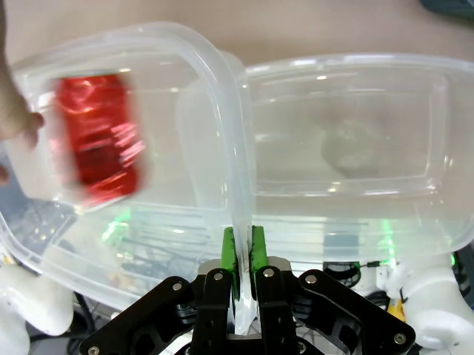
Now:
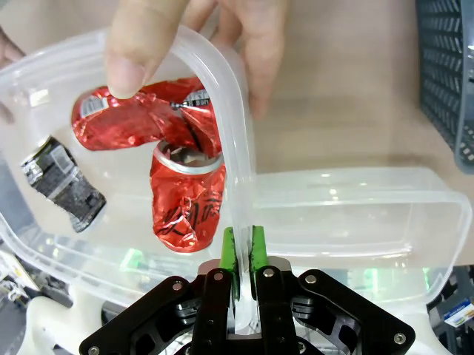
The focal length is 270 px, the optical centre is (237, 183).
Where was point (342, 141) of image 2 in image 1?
[342, 37]
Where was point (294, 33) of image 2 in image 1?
out of view
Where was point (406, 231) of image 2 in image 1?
[428, 160]
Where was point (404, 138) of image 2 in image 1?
[410, 36]
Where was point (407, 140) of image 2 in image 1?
[414, 39]
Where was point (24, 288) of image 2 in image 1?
hidden
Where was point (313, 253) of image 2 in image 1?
[318, 192]
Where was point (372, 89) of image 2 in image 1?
out of view
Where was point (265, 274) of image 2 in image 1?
on the gripper
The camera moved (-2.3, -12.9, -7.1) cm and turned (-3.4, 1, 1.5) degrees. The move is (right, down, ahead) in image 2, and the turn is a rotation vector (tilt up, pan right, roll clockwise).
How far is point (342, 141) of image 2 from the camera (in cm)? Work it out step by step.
Same point in image 1: (342, 37)
Lens distortion: too large to triangulate
Depth ≈ 31.8 cm
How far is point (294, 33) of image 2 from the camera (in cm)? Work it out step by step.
Same point in image 1: out of view, so can't triangulate
Depth ≈ 26.4 cm
